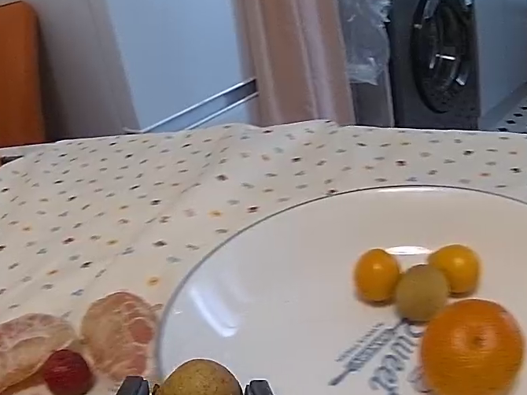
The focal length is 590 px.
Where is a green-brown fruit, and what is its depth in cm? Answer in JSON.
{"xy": [421, 294], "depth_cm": 25.8}
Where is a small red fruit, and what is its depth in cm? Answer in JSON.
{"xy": [67, 376], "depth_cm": 27.7}
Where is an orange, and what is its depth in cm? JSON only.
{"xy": [473, 344], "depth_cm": 20.3}
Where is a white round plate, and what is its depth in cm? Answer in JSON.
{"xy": [272, 308], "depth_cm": 28.9}
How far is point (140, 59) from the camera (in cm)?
104.0
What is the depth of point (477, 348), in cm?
20.2
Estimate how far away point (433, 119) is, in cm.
176.9
